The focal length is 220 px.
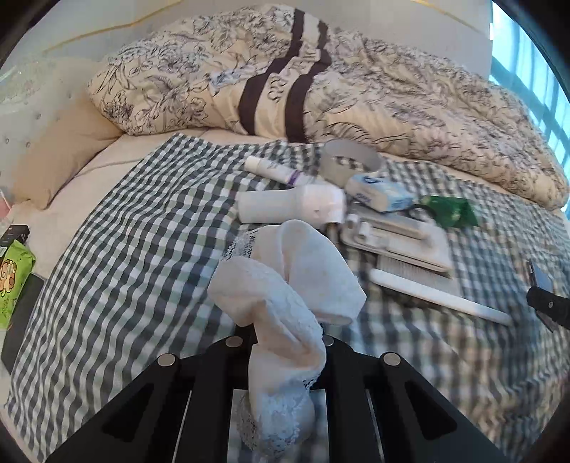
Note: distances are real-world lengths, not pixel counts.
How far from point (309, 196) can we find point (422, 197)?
171mm

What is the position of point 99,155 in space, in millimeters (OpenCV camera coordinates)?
(-462, -232, 399)

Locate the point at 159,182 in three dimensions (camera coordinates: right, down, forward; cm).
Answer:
(-16.5, -8.7, 26.8)

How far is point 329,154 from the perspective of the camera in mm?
264

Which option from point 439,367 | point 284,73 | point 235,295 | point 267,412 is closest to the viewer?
point 267,412

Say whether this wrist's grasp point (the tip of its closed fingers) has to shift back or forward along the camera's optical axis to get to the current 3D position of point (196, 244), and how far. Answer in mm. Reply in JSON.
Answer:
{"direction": "forward", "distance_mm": 65}

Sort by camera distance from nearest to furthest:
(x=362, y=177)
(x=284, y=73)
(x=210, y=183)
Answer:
(x=362, y=177)
(x=210, y=183)
(x=284, y=73)

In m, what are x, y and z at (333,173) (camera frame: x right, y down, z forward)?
(0.067, -0.083, 0.244)

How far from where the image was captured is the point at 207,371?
6.2cm

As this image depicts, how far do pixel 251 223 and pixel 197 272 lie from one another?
69 mm

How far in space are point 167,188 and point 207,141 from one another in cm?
14.3

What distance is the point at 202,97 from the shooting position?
333 millimetres

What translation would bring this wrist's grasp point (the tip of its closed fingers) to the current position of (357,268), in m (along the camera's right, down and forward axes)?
(0.069, -0.014, 0.047)

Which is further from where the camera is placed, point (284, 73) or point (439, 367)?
point (284, 73)

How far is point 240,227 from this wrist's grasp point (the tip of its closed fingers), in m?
0.100

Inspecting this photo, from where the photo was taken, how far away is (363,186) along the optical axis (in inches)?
7.68

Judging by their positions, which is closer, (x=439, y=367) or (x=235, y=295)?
(x=235, y=295)

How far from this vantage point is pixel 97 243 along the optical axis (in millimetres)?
195

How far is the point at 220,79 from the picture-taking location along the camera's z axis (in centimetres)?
33.7

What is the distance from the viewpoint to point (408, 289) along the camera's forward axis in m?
0.148

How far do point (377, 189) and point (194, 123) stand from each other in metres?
0.390

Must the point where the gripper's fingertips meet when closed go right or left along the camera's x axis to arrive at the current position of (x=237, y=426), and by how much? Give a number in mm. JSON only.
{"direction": "left", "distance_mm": 24}

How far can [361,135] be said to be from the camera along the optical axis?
1.003 ft

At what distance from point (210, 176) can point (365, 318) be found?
0.231 m

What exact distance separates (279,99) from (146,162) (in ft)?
0.830

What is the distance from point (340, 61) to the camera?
46.6 cm
